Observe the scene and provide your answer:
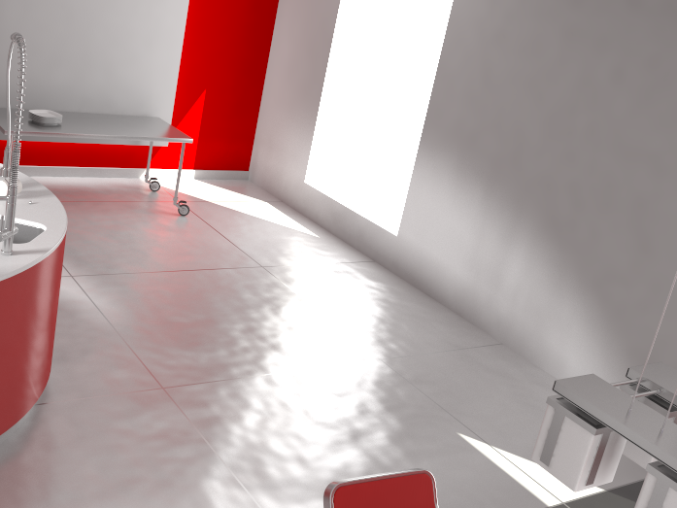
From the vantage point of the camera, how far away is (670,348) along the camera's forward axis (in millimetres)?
5110

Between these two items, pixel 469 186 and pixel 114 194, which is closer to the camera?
pixel 469 186

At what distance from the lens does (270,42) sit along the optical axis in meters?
8.40

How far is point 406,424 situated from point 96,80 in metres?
4.22

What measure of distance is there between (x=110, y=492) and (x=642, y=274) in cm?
331

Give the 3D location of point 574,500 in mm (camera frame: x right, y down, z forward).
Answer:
(1176, 1231, 4421)

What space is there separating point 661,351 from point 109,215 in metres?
4.27

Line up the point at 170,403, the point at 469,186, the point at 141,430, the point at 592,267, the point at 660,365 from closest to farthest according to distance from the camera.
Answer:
1. the point at 660,365
2. the point at 141,430
3. the point at 170,403
4. the point at 592,267
5. the point at 469,186

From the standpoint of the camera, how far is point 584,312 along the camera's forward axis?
5.58m

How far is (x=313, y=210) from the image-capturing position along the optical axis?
7.93 m

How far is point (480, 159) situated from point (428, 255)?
90cm

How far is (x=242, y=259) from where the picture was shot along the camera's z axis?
6.63 metres

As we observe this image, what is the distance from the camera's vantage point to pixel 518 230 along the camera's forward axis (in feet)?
19.6

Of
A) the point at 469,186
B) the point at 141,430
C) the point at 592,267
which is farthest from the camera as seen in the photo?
the point at 469,186

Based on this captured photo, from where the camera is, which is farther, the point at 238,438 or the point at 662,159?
the point at 662,159

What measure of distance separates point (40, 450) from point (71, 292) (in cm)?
176

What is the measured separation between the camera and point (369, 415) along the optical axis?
479 centimetres

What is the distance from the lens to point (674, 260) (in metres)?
5.06

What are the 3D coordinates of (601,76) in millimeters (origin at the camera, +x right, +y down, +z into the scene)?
(1628, -1103, 5399)

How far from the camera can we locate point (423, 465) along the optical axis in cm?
442

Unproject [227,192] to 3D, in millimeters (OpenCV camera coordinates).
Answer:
(-1069, -590, 8254)

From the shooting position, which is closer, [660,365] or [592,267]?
[660,365]

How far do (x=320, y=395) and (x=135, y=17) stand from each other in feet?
13.1
